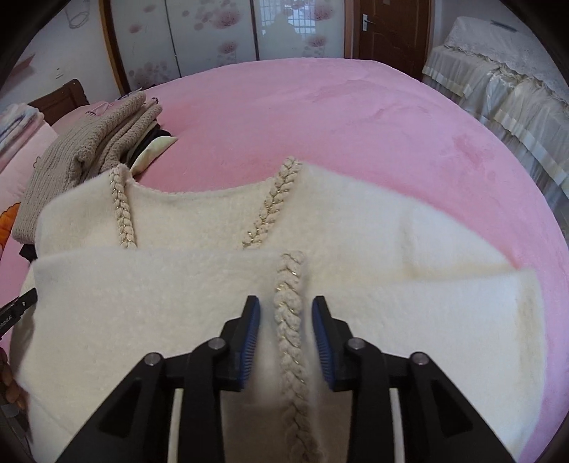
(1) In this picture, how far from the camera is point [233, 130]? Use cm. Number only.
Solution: 29.3
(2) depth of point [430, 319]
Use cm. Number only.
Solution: 11.1
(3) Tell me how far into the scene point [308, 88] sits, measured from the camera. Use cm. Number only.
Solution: 41.7
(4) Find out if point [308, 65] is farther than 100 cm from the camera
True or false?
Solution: False
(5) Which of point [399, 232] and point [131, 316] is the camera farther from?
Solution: point [399, 232]
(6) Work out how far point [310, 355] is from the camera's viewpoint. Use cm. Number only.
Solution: 10.5
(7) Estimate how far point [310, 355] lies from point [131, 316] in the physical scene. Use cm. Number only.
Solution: 11.9
